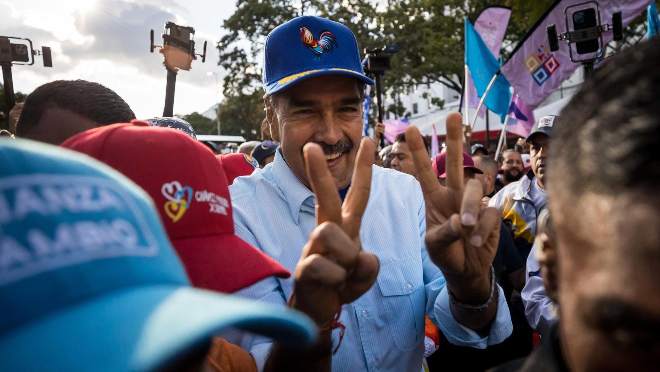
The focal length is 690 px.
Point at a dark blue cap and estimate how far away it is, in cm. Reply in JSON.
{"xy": [309, 53], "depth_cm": 111.4}
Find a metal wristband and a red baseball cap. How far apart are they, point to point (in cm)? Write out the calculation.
Metal wristband: at (477, 306), depth ≈ 94.5 cm
Red baseball cap: at (182, 199), depth ≈ 80.1 cm
Offset across the image ≈ 40.1 cm
Depth offset = 94.5 - 80.1 = 14.4 cm
Straight-line distance = √(offset across the image² + depth offset²) = √(40.1² + 14.4²) = 42.6 cm
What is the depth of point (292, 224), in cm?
108.3
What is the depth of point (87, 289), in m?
0.58
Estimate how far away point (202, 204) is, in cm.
80.8
